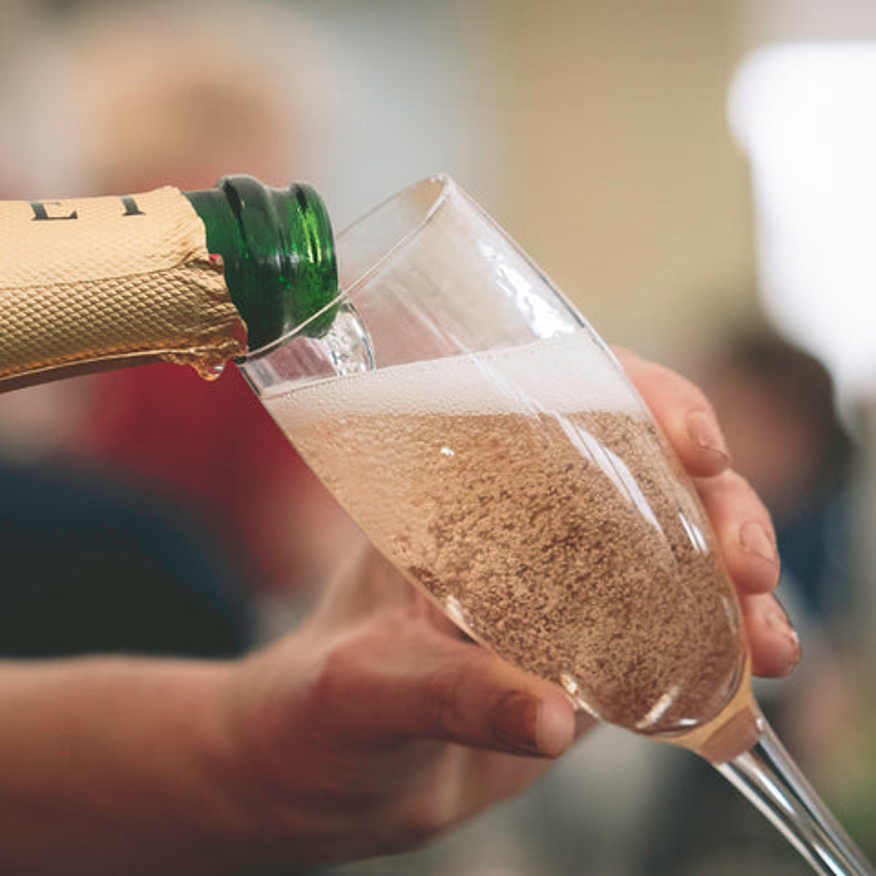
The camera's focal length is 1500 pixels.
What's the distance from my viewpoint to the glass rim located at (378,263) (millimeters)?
The depth is 262 mm.
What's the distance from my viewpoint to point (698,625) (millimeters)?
The depth is 276 mm.
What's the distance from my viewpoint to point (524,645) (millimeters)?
The depth is 275 mm.
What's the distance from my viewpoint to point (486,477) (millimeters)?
The depth is 261 mm.
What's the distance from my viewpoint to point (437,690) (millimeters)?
The depth is 303 mm.
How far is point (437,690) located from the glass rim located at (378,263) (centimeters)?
My estimate is 9.2 cm.
